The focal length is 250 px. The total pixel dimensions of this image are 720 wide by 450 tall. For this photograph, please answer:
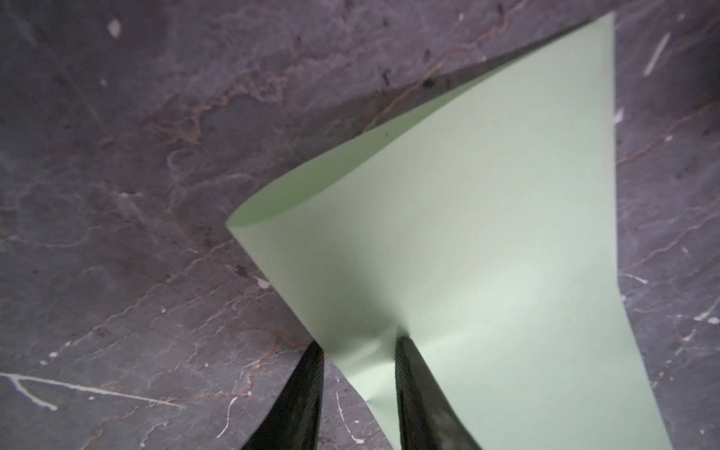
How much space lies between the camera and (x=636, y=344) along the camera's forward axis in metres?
0.096

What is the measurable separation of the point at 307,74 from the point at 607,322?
0.411 feet

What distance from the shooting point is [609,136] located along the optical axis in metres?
0.065

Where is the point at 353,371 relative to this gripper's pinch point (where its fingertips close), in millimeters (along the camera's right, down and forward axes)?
(-2, 6, 2)

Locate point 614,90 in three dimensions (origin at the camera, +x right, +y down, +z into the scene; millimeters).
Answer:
(62, -28, 61)

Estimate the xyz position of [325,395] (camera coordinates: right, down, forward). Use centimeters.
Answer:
(-1.4, 7.2, 10.6)

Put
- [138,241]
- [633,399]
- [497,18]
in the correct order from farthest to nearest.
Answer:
[633,399] → [138,241] → [497,18]

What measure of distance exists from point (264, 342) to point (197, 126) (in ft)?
0.235

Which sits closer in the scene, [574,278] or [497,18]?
[497,18]

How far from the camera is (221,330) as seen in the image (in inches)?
3.57

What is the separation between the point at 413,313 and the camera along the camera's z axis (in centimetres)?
8.6

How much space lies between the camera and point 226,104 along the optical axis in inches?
2.40

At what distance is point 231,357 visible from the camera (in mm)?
96

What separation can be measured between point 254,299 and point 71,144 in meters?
0.062

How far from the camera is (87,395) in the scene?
104 millimetres

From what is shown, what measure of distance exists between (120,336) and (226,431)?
6.3 centimetres

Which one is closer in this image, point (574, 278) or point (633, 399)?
point (574, 278)

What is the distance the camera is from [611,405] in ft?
0.358

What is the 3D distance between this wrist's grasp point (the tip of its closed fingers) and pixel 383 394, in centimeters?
2.5

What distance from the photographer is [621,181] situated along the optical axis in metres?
0.070

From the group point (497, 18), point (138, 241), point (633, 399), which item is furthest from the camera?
point (633, 399)

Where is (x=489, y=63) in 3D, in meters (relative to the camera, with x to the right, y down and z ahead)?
(0.030, -0.032, 0.058)

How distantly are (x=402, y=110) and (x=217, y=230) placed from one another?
61 millimetres

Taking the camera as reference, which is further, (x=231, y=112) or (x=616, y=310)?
(x=616, y=310)

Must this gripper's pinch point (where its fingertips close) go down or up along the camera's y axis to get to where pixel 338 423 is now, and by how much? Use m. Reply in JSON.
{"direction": "down", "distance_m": 0.038}

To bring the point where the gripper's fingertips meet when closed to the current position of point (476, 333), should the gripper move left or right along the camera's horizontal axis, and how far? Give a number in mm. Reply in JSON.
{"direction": "right", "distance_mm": 43}

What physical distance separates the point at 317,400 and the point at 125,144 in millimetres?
94
